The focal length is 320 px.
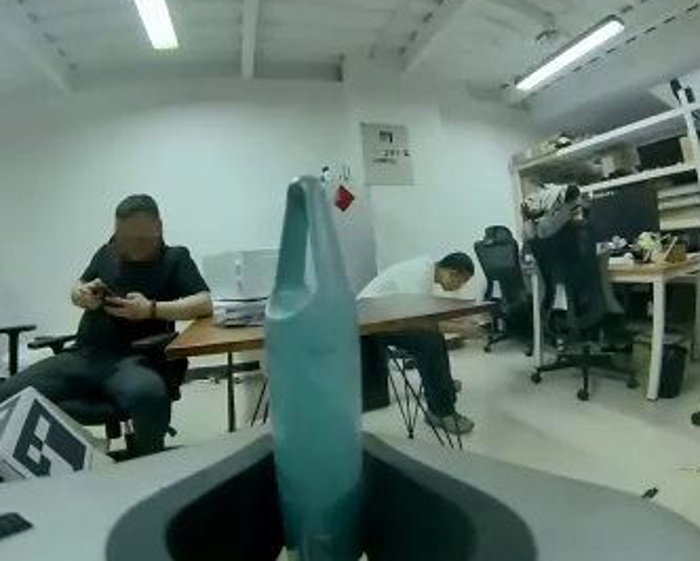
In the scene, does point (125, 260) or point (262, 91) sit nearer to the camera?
point (125, 260)

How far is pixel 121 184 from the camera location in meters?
2.151

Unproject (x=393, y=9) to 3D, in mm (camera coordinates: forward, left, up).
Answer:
(2051, -377, 2143)

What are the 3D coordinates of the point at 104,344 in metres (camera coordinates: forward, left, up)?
(0.996, 0.922, -0.251)

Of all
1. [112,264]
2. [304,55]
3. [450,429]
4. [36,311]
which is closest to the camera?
[112,264]

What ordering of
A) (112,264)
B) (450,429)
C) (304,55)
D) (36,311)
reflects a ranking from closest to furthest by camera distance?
1. (112,264)
2. (450,429)
3. (36,311)
4. (304,55)

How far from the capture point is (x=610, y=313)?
1.580 metres

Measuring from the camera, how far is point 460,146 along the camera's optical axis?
303.5cm

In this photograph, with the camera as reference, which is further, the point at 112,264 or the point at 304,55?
the point at 304,55

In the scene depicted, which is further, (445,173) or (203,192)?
(445,173)

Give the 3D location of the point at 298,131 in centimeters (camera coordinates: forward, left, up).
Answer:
(259.9, 44.3, 130.6)

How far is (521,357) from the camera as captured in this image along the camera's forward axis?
250.1cm

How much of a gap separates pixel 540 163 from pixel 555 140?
28.4cm

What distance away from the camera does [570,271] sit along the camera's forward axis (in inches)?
67.42

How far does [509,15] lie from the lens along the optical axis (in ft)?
6.802

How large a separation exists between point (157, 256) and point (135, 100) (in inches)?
80.66

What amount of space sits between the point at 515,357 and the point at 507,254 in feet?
2.860

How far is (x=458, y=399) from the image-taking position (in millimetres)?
1912

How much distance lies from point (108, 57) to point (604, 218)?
169.49 inches

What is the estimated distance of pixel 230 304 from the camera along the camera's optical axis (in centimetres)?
146.9

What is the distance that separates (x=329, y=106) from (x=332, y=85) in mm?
239

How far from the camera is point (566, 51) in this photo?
1952mm

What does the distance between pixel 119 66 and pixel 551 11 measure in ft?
12.397
